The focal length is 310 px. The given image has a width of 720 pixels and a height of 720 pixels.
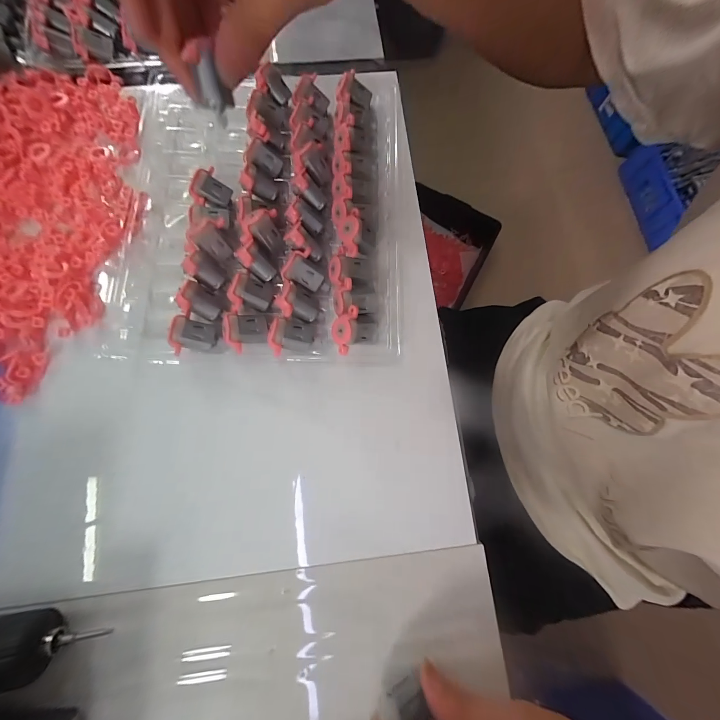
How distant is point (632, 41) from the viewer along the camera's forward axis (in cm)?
19.9

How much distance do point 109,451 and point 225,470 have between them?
0.083 meters

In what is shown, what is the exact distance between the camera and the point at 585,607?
1.226 ft

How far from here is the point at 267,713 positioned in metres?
0.182

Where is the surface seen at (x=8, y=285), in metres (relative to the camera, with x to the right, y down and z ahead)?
(-0.250, -0.053, 0.222)

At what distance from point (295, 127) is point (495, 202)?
944 millimetres

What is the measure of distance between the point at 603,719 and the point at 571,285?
120.8 cm

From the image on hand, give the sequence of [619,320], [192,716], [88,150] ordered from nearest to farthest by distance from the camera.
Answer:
1. [192,716]
2. [619,320]
3. [88,150]

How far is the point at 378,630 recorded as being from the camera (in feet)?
0.633

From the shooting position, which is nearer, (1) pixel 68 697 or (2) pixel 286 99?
(1) pixel 68 697

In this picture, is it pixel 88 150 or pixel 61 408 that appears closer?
pixel 61 408

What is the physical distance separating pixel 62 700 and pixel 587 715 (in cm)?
113.5

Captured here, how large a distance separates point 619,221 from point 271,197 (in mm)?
1173

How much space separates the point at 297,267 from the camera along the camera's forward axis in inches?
8.54

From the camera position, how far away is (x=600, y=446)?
0.257 meters

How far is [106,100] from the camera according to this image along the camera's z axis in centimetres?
26.8

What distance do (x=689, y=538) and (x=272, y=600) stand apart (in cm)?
25.7

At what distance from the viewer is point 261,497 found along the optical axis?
21.6 cm

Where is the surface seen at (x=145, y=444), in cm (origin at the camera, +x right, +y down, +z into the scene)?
(-15.4, 6.0, 22.4)

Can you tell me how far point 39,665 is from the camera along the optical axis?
17.2 cm

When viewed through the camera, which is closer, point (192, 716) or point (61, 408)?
point (192, 716)

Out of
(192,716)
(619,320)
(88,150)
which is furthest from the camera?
(88,150)

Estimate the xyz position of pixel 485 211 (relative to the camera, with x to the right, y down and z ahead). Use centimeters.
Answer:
(42.0, -49.5, 104.2)
